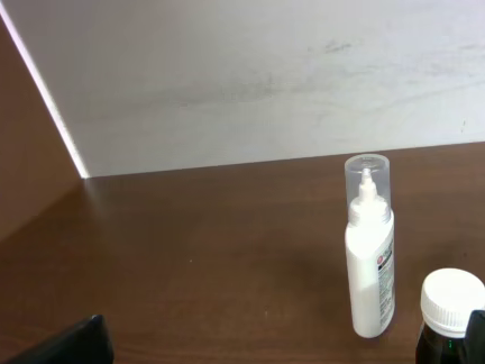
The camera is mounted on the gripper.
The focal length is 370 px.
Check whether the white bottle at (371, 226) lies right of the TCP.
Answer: Yes
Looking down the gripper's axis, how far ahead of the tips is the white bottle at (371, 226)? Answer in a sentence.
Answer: For the fingertips to be even with the white bottle at (371, 226), the arm must advance 143 millimetres.
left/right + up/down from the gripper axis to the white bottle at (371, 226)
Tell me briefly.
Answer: It's 55 millimetres to the right and 50 millimetres down.
